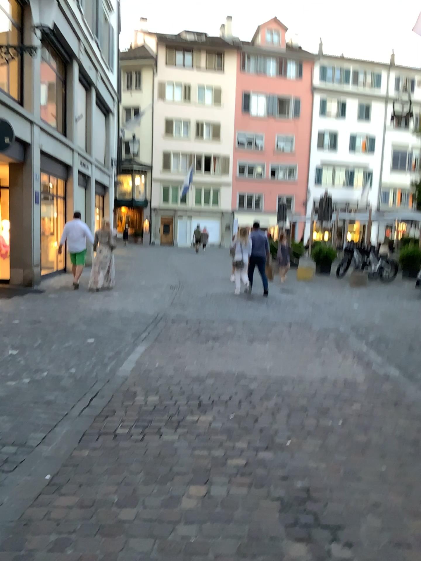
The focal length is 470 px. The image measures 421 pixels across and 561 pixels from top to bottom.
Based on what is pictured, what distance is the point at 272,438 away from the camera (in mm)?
3111

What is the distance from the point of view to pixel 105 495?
2445 mm

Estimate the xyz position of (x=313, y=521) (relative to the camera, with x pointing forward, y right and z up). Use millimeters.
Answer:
(2219, 492, -1171)

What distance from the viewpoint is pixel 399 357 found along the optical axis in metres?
4.69

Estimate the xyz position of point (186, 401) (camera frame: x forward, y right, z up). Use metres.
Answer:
(3.83, -0.19, -1.04)

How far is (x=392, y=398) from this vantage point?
12.5 feet

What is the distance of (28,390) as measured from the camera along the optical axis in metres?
4.03

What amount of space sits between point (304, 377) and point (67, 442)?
219 cm

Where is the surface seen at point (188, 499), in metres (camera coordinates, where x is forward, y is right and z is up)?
(2.40, -0.11, -1.15)

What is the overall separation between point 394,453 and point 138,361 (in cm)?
278

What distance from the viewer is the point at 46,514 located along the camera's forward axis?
2271mm

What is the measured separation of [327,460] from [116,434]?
140 centimetres

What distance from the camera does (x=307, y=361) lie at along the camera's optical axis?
478 cm

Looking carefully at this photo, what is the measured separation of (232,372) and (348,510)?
2.26 metres

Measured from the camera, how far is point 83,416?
11.5ft

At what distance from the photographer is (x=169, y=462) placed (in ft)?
9.18
